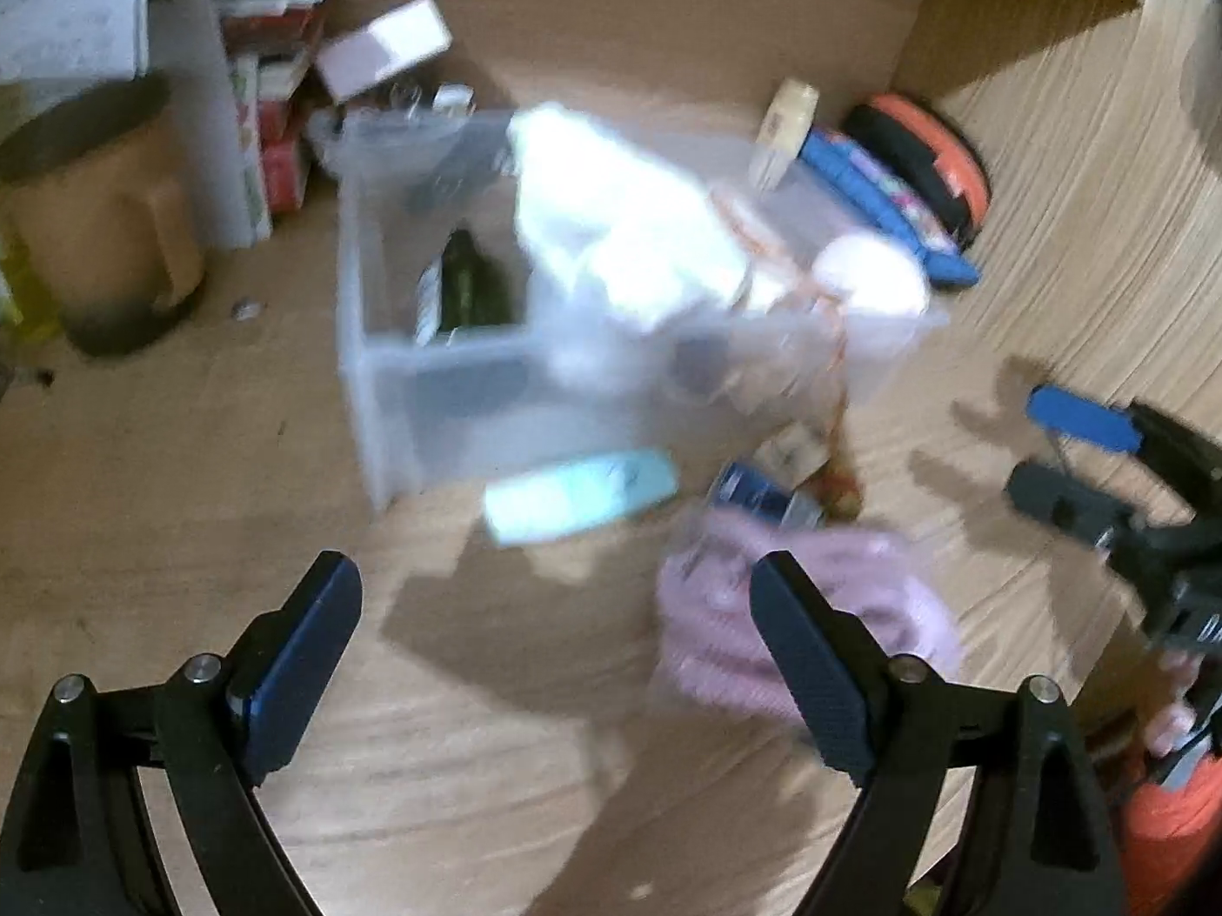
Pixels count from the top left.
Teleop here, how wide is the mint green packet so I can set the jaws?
Approximately 2.5 centimeters.
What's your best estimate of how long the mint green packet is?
Approximately 7.2 centimeters.
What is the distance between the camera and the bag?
Approximately 15.3 centimeters.
